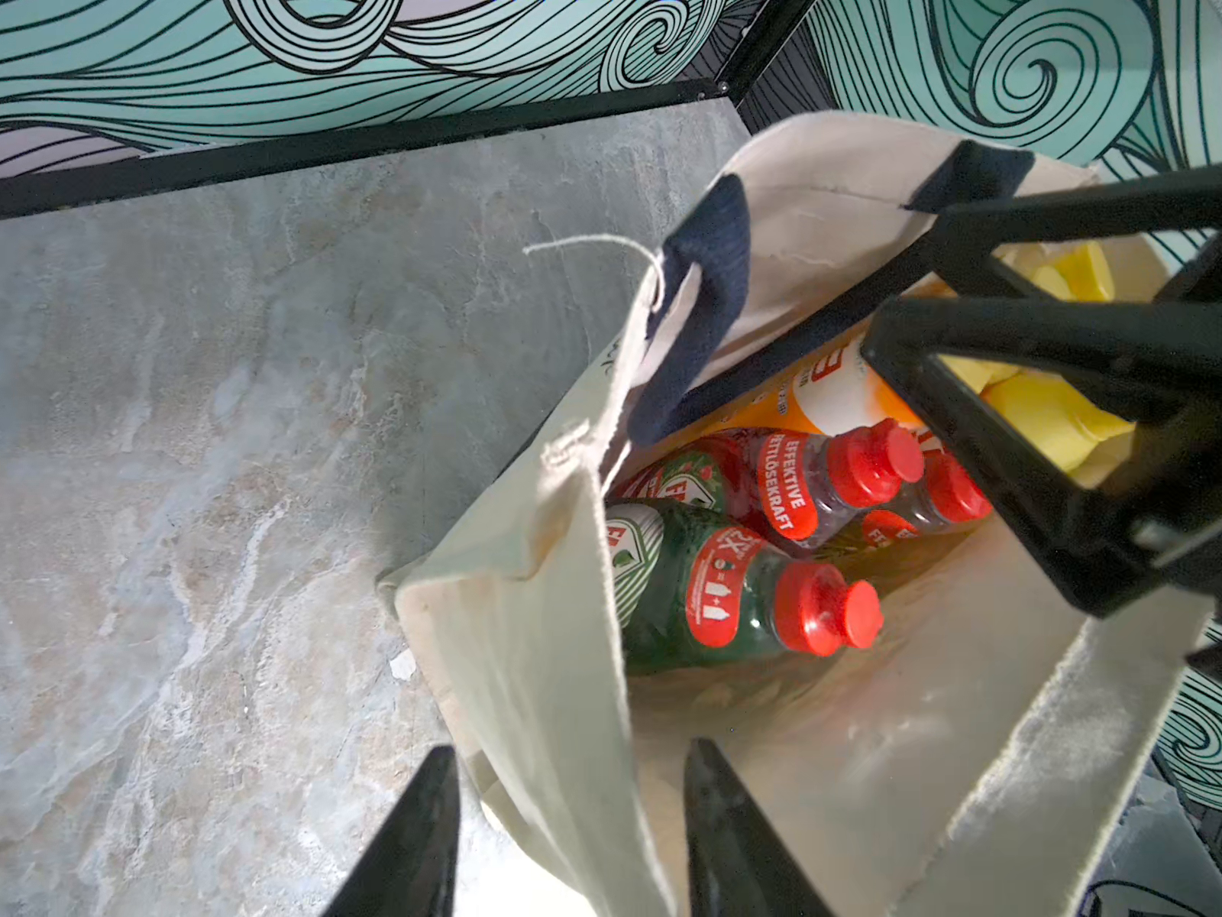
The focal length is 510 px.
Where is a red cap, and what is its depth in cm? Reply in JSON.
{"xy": [825, 613], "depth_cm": 18.3}
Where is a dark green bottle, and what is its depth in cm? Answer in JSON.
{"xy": [718, 600], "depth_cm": 20.7}
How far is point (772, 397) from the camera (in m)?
0.275
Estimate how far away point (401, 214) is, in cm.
37.9
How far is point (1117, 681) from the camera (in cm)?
17.2
